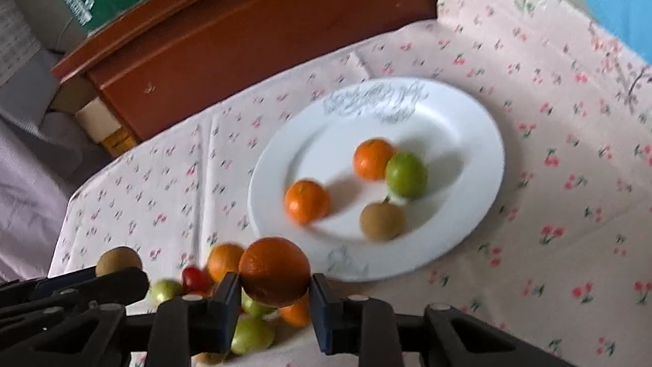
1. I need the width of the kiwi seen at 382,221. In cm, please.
Around 3.0 cm, I'd say.
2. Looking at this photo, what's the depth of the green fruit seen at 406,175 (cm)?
The green fruit seen at 406,175 sits about 23.6 cm away.
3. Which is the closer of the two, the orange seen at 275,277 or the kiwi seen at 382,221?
The orange sits closer.
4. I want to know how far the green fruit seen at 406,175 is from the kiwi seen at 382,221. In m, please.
~0.036 m
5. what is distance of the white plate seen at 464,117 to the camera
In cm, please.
Depth: 26.8 cm.
